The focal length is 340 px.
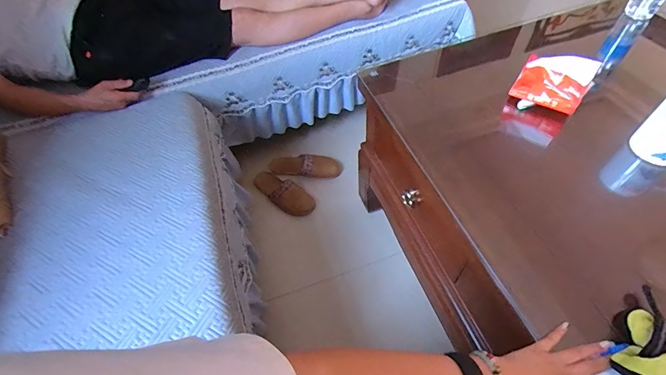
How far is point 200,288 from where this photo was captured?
648 millimetres

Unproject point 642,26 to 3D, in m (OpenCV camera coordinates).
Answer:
(0.771, -0.400, 0.855)

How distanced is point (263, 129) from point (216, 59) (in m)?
0.317

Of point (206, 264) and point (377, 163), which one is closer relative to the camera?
point (206, 264)

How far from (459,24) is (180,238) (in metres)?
1.131

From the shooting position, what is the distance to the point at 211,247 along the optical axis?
70.6 cm

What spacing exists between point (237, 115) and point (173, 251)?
0.619 m

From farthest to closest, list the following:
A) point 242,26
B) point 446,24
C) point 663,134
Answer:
1. point 446,24
2. point 242,26
3. point 663,134

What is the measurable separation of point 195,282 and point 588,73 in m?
0.827

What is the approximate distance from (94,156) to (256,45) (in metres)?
0.557

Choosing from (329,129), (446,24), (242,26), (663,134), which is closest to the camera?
(663,134)

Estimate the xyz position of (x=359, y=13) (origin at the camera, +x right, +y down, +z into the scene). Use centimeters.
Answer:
(8.7, -56.6, 112.0)

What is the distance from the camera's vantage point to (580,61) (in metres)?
0.628

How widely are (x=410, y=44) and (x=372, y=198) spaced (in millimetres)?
551

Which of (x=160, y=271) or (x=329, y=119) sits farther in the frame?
(x=329, y=119)

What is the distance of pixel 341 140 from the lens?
140.1cm

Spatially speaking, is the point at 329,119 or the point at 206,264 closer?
the point at 206,264

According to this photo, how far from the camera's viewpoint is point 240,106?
1144 mm

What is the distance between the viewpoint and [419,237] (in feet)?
2.696

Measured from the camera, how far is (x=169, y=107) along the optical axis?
37.14 inches

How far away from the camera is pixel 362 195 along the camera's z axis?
1169mm

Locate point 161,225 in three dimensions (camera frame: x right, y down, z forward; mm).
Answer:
(-364, 81, 731)

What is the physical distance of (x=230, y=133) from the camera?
125.8 centimetres
